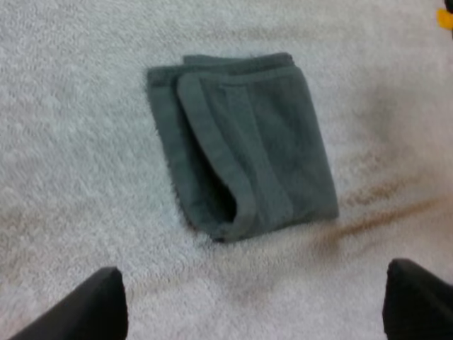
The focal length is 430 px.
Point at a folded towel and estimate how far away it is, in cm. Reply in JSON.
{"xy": [241, 148], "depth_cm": 33.0}
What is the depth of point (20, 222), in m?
0.26
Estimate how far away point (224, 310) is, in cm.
33.7
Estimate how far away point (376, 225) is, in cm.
47.0
